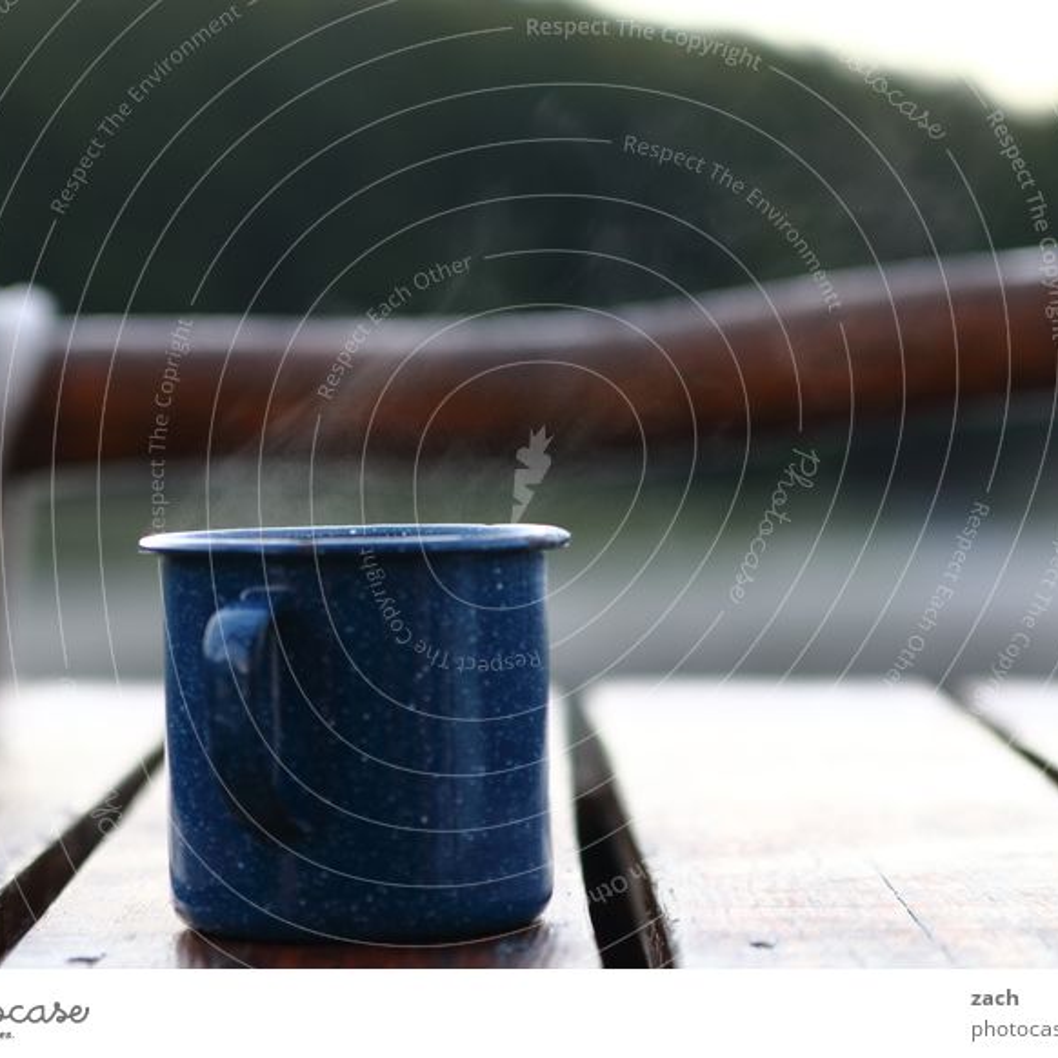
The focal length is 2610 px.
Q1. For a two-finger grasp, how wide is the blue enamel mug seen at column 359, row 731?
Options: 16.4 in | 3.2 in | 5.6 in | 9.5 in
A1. 3.2 in

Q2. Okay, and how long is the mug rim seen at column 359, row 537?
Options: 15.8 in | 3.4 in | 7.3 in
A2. 3.4 in

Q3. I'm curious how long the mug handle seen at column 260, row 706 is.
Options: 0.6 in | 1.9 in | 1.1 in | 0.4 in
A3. 1.9 in

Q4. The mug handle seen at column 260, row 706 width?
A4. 0.6 in

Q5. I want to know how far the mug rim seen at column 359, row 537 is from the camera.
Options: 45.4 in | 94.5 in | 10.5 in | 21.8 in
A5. 21.8 in

